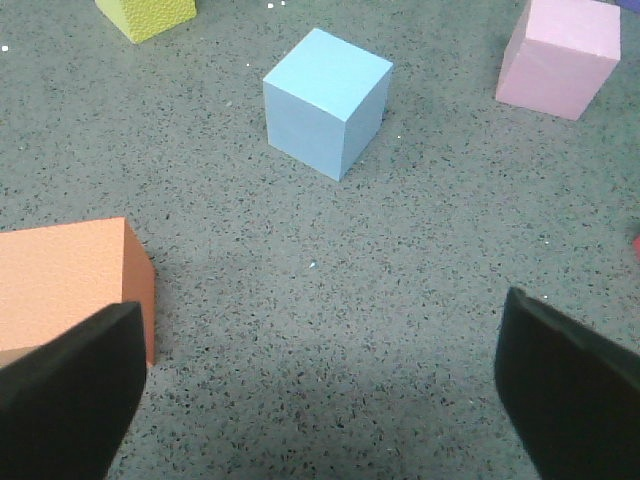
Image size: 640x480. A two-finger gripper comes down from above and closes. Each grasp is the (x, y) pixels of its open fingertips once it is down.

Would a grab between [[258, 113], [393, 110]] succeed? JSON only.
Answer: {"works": true}

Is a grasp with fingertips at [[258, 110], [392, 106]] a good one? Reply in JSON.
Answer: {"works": true}

